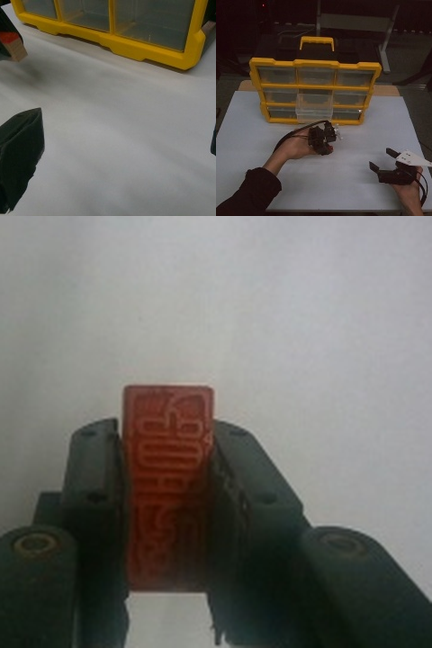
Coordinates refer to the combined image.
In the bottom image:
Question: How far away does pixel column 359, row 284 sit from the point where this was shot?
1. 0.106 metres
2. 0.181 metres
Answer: 2. 0.181 metres

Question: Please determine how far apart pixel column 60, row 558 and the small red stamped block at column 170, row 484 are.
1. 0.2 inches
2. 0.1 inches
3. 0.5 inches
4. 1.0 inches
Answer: 4. 1.0 inches

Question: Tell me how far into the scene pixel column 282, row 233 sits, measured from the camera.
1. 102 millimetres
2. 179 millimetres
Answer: 2. 179 millimetres

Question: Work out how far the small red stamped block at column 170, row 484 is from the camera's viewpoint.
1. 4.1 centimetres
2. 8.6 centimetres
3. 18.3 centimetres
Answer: 2. 8.6 centimetres

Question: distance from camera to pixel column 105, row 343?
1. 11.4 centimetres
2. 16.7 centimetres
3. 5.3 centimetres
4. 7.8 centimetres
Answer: 2. 16.7 centimetres

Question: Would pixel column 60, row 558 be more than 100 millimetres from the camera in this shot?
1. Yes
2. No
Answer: 2. No

